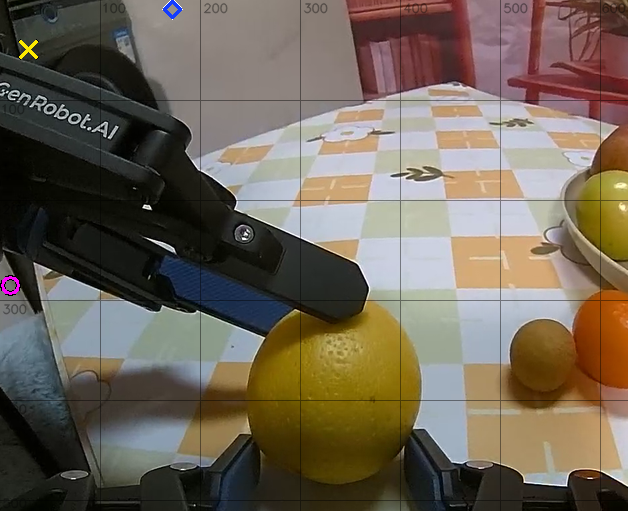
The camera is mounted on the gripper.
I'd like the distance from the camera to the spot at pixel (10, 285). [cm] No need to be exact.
Roughly 96 cm.
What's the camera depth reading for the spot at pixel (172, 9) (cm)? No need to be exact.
The depth is 120 cm.
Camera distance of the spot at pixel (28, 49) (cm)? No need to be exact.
Depth: 90 cm.
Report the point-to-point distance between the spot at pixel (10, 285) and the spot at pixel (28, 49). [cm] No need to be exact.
That's roughly 52 cm.
